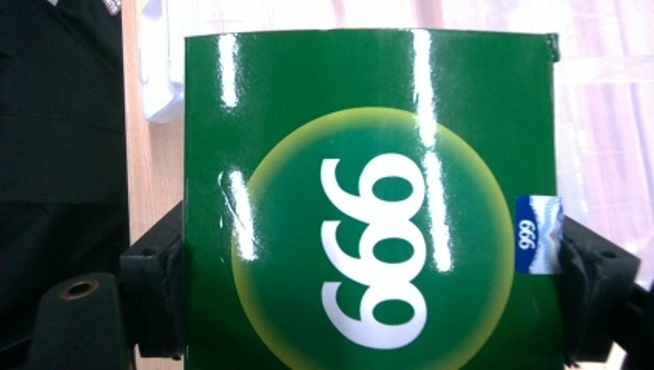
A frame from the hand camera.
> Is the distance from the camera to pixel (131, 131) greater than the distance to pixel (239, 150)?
yes
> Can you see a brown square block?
no
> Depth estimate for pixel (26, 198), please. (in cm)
21.9
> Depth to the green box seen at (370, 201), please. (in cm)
6.5
